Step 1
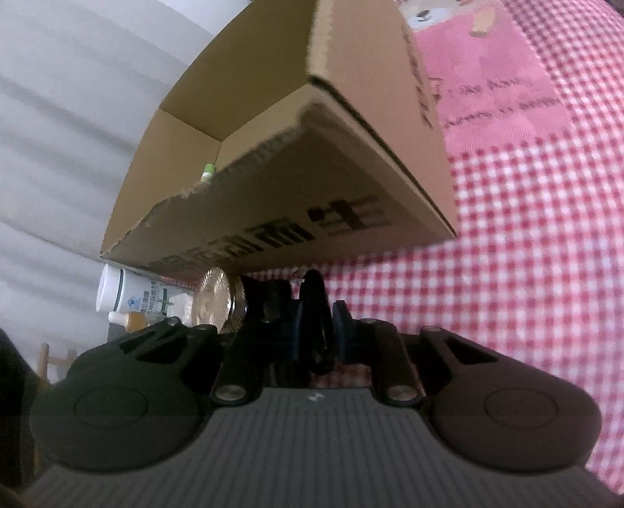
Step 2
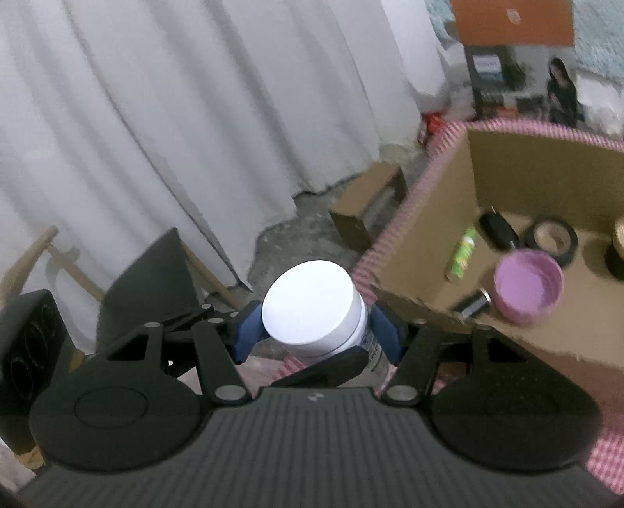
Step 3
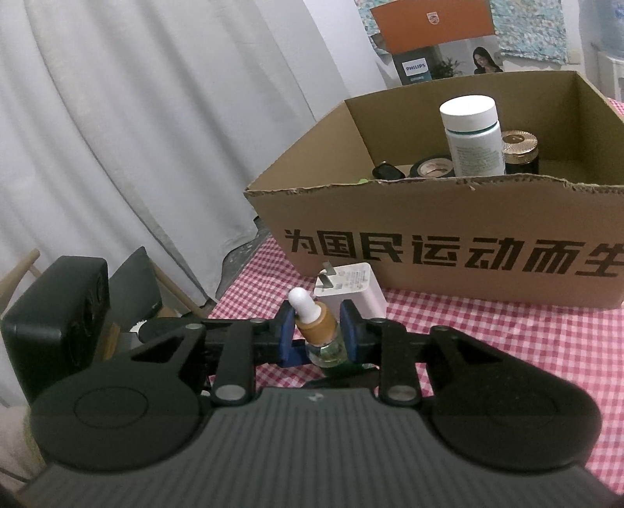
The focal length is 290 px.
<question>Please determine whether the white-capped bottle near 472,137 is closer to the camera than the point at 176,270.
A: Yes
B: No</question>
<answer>A</answer>
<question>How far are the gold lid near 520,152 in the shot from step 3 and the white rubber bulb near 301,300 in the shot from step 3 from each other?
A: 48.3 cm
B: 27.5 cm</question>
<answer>B</answer>
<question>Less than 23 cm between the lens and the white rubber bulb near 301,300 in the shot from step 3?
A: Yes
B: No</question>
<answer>A</answer>
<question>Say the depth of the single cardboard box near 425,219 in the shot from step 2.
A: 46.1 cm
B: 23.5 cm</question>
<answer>B</answer>
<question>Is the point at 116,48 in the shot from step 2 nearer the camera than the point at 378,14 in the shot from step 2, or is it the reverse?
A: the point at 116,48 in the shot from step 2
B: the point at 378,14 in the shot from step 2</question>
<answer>A</answer>
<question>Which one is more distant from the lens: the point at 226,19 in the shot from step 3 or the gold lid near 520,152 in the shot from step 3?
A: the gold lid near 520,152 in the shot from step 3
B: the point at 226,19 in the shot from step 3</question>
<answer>B</answer>
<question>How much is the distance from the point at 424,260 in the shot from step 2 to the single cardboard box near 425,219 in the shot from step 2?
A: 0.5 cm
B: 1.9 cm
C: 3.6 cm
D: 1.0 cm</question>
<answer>C</answer>
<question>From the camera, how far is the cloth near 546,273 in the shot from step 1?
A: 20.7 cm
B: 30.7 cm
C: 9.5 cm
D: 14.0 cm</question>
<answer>C</answer>
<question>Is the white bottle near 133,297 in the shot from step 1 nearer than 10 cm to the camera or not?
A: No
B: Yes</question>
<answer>A</answer>
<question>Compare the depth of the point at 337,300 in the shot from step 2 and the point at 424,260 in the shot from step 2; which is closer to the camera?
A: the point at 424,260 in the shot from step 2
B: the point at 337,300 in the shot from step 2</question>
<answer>B</answer>
